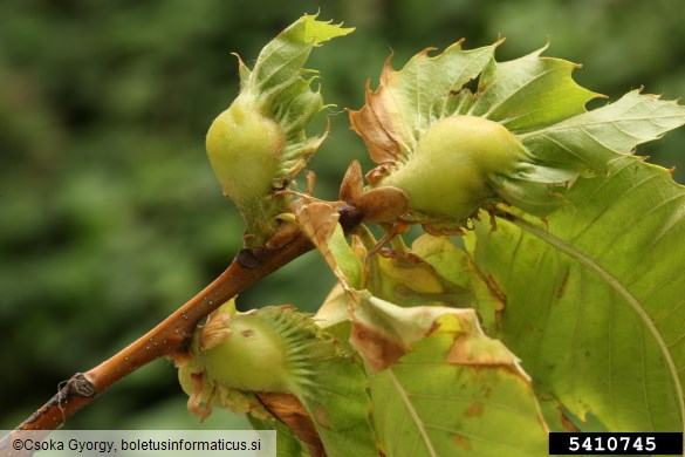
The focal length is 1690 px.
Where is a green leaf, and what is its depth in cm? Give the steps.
Pixel: (289, 89)
Edges: (280, 188), (295, 21)
Size in pixels = √((295 - 280)² + (188 - 21)²) = 168 px
Actual size ≈ 2.1 cm
Distance from the camera = focal length × actual size / size in pixels = 1690 × 2.1 / 168 = 21.1 cm
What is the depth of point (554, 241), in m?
0.219
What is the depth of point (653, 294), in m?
0.215
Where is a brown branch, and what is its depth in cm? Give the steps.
Pixel: (165, 334)
Edges: (6, 437), (303, 236)
Size in pixels = √((303 - 6)² + (437 - 236)²) = 359 px
Actual size ≈ 4.4 cm
Distance from the camera = focal length × actual size / size in pixels = 1690 × 4.4 / 359 = 20.7 cm
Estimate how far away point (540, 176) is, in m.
0.206
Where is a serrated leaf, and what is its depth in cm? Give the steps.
Pixel: (507, 104)
Edges: (362, 137), (683, 123)
Size in pixels = √((683 - 362)² + (137 - 123)²) = 321 px
Actual size ≈ 4.0 cm
Distance from the camera = focal length × actual size / size in pixels = 1690 × 4.0 / 321 = 21.1 cm
